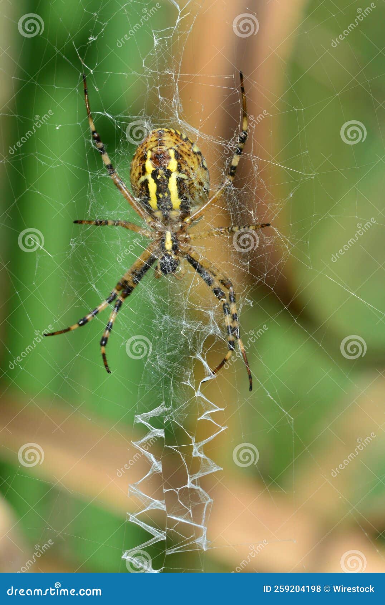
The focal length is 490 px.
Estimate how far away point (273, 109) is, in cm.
4.9
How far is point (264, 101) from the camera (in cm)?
4.9
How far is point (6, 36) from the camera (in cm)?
4.7
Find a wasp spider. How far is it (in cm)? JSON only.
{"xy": [171, 220], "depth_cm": 5.3}
